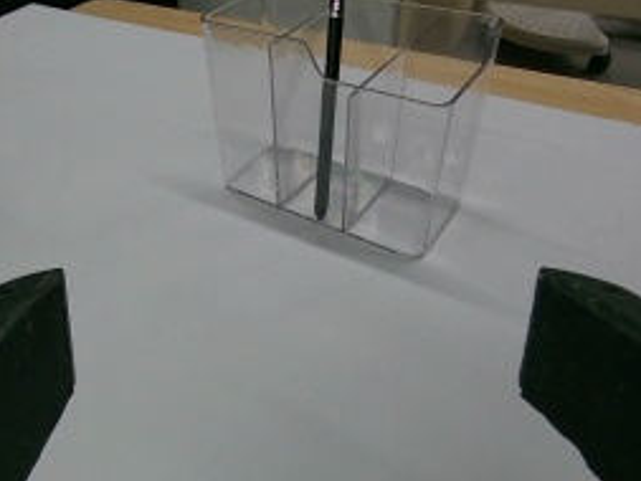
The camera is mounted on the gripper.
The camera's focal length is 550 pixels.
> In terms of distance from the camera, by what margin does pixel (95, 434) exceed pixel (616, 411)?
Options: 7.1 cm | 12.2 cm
12.2 cm
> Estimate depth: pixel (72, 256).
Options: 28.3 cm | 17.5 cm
28.3 cm
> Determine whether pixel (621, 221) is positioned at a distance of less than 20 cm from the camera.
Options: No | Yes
No
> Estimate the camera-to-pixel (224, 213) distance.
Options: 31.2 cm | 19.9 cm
31.2 cm
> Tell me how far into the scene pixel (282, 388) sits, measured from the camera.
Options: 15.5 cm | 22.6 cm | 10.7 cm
22.6 cm
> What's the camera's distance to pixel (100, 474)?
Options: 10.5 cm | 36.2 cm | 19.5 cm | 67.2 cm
19.5 cm
